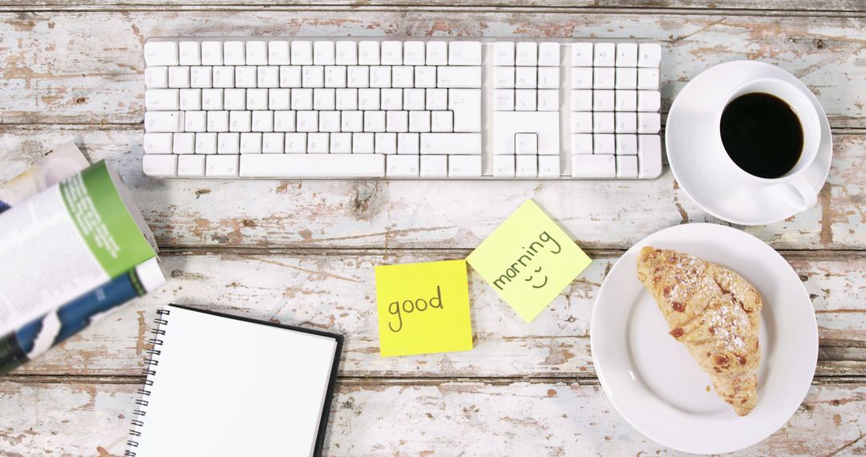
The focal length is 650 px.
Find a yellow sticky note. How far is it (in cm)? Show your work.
Pixel: (528, 260)
Opposite edges: (469, 254), (588, 264)
Size in the image = √((588 − 469)² + (264 − 254)²) = 119 px
Actual size ≈ 10.6 cm
Distance from the camera = focal length × actual size / size in the image = 650 × 10.6 / 119 = 57.9 cm
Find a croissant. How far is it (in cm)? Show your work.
Pixel: (708, 319)
Opposite edges: (648, 247), (757, 401)
Size in the image = √((757 − 648)² + (401 − 247)²) = 189 px
Actual size ≈ 15.3 cm
Distance from the camera = focal length × actual size / size in the image = 650 × 15.3 / 189 = 52.6 cm
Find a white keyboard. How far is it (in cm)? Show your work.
Pixel: (399, 107)
Opposite edges: (147, 107), (659, 107)
Size in the image = 659 − 147 = 512 px
Actual size ≈ 44.0 cm
Distance from the camera = focal length × actual size / size in the image = 650 × 44.0 / 512 = 55.9 cm
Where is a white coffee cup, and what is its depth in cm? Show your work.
Pixel: (809, 139)
Opposite edges: (762, 78), (800, 209)
Size in the image = √((800 − 762)² + (209 − 78)²) = 136 px
Actual size ≈ 10.8 cm
Distance from the camera = focal length × actual size / size in the image = 650 × 10.8 / 136 = 51.6 cm
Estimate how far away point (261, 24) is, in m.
0.599
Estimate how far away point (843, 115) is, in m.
0.590
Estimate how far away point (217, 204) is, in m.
0.586
